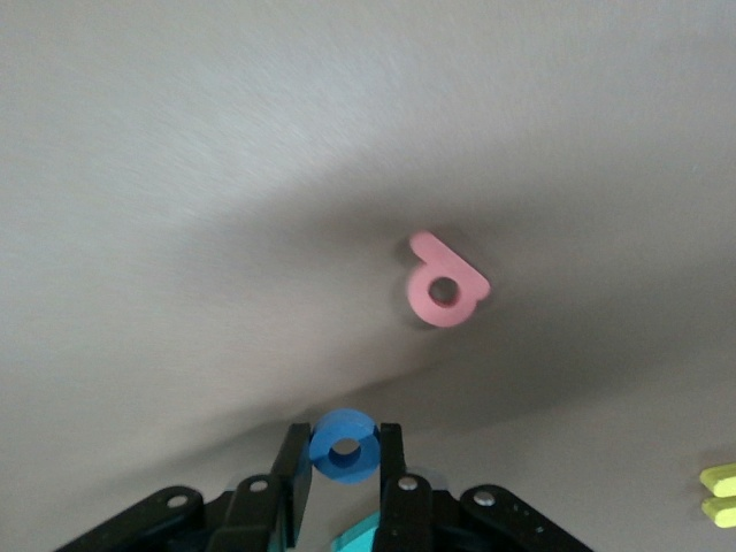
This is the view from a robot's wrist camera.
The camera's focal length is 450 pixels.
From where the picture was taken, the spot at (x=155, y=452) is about 173 mm away.
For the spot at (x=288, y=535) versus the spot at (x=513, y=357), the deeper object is the spot at (x=513, y=357).
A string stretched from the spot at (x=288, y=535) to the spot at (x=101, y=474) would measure 97 mm.
